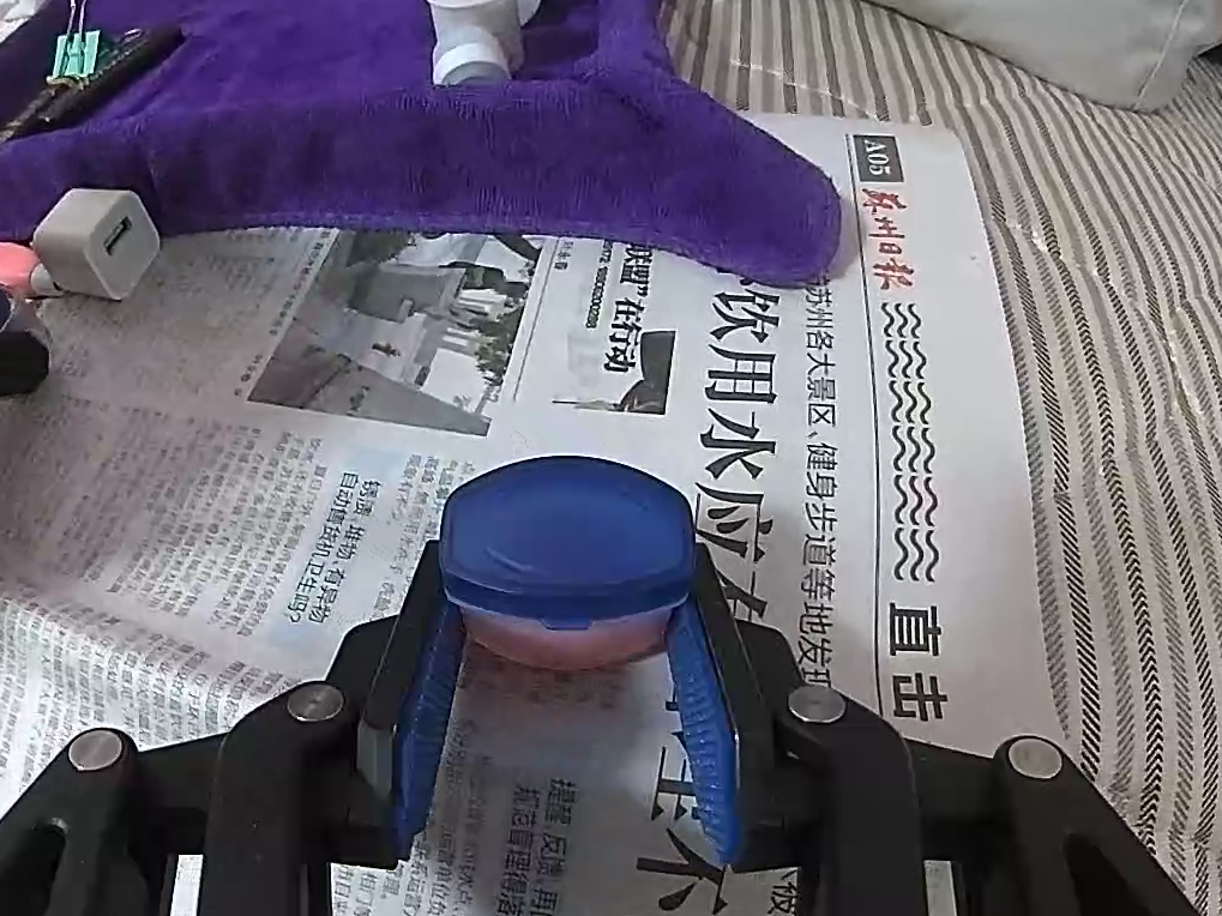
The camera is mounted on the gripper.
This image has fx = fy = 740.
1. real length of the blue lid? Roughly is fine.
3 centimetres
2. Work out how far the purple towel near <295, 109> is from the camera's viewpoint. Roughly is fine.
17 centimetres
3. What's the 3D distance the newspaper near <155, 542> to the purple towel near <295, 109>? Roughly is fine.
11 centimetres
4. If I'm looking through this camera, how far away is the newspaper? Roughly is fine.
14 centimetres
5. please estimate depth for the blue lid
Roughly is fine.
10 centimetres
